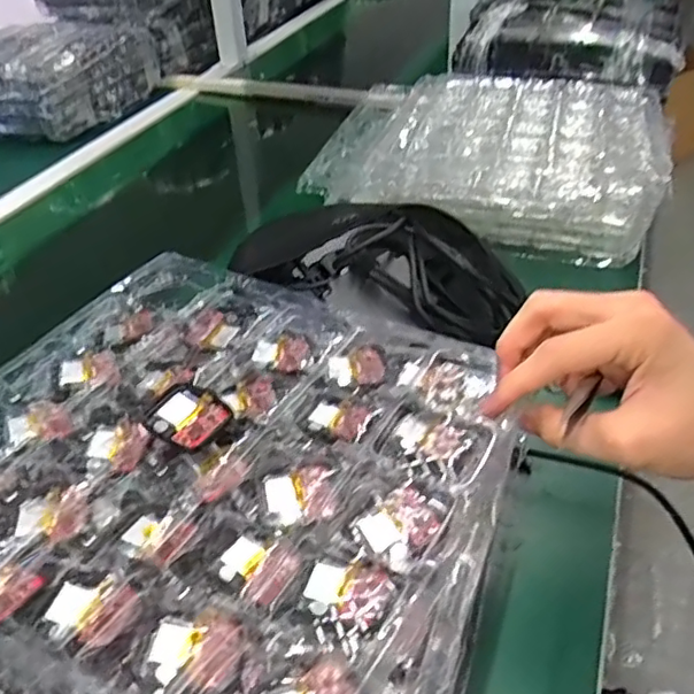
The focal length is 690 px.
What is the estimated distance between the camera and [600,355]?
0.343m

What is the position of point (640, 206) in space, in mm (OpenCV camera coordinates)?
(287, -137, 675)

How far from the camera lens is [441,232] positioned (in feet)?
2.000

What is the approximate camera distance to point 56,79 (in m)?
1.009

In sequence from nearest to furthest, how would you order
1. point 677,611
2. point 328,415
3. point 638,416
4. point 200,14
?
point 638,416, point 328,415, point 677,611, point 200,14

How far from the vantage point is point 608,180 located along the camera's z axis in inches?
26.74

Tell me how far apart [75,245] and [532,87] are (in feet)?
3.142

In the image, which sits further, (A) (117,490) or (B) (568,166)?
(B) (568,166)

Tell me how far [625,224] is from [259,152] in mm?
912

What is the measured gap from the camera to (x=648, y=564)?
45.54 inches

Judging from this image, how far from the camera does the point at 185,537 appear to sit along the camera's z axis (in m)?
0.335

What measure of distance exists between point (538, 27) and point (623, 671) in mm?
981

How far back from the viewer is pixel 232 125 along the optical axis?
140.5 cm

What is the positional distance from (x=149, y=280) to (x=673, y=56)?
2.966ft

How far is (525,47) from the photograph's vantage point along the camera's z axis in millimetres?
1040

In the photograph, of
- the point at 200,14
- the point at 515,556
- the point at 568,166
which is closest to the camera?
the point at 515,556

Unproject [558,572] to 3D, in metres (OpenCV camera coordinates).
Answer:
(0.140, 0.149, 0.456)

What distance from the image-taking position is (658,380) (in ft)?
1.096

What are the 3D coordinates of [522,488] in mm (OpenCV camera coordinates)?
(126, 102, 495)

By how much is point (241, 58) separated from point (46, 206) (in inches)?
19.48

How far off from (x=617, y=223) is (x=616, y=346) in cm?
41.9

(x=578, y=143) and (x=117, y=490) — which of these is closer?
(x=117, y=490)

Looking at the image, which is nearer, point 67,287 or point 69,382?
point 69,382
